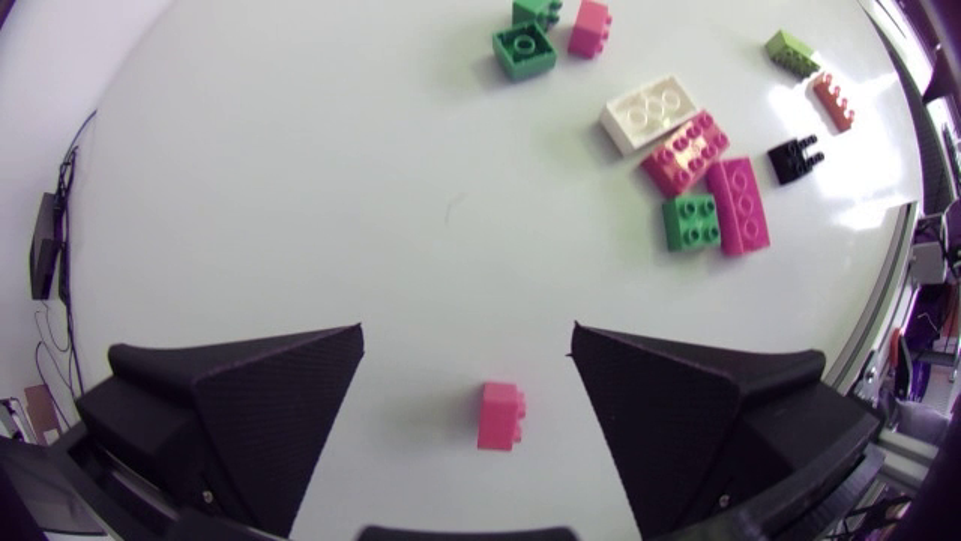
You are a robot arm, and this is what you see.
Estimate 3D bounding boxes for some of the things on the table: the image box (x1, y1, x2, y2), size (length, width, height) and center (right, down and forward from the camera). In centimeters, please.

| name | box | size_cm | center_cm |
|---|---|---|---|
| magenta toy brick | [477, 382, 526, 451] | [3.3, 2.3, 3.1] | [1.3, 8.1, 18.3] |
| lime green toy brick | [662, 195, 721, 251] | [3.4, 3.2, 2.2] | [12.9, -2.6, 18.1] |
| magenta toy brick | [641, 111, 730, 198] | [6.3, 3.2, 2.4] | [13.3, -7.1, 18.1] |
| lime green toy brick | [493, 21, 557, 81] | [3.6, 3.5, 2.3] | [2.9, -13.9, 18.7] |

